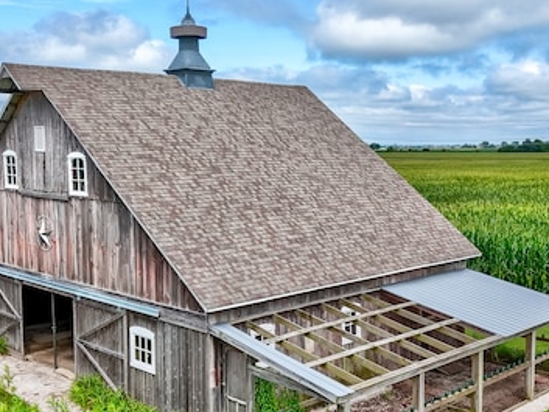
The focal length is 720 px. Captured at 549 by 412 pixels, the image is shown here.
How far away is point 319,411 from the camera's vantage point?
600 inches

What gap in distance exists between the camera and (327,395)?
11.9m

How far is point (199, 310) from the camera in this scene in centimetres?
1389

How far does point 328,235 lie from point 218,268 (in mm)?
3910

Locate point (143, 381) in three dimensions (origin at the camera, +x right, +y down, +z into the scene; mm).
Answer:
(-2824, 3795, 15481)

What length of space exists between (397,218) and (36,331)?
11.7 m

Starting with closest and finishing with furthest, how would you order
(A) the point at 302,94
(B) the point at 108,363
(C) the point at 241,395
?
1. (C) the point at 241,395
2. (B) the point at 108,363
3. (A) the point at 302,94

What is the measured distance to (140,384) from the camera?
15.6 metres

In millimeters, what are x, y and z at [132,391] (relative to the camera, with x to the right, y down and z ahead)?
(-3119, 4074, 15771)

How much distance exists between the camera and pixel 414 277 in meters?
18.9

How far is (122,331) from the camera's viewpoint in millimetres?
15942

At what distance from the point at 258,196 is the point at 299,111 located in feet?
19.0

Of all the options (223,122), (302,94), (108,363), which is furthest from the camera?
(302,94)

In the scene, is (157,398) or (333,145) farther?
(333,145)

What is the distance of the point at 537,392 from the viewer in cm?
1730

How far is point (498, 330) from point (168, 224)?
7.56 metres

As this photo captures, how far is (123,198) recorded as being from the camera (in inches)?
588

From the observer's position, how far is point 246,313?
14.5m

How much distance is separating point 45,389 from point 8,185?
18.1ft

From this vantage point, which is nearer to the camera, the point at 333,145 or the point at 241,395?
the point at 241,395

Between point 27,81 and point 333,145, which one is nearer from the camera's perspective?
point 27,81

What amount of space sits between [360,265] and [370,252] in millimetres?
839

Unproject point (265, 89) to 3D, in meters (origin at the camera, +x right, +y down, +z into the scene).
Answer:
(-0.29, -3.59, 22.52)
